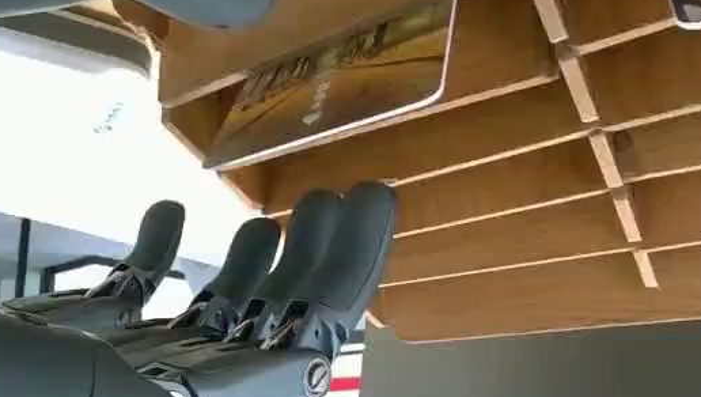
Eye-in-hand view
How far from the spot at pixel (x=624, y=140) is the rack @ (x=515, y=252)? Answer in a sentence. The straight-line distance between the rack @ (x=515, y=252) and the spot at pixel (x=624, y=140) is 4.9 centimeters.
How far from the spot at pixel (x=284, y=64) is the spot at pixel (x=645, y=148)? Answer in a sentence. The straight-line distance between the spot at pixel (x=645, y=148) and the spot at pixel (x=284, y=64) is 9.6 centimeters.
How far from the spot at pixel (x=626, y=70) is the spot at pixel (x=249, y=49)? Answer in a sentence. The straight-line distance between the spot at pixel (x=249, y=49) and the spot at pixel (x=626, y=70) is 9.2 centimeters.
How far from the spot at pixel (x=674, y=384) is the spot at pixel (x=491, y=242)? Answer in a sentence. The straight-line distance between the spot at pixel (x=491, y=242) and the spot at pixel (x=674, y=384) is 14.8 centimeters.
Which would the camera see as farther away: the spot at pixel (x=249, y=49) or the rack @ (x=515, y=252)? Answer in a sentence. Between the rack @ (x=515, y=252) and the spot at pixel (x=249, y=49), the one that lies farther from the camera is the rack @ (x=515, y=252).
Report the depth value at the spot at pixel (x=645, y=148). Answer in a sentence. Along the camera's viewing axis, the spot at pixel (x=645, y=148) is 16.3 centimeters out.
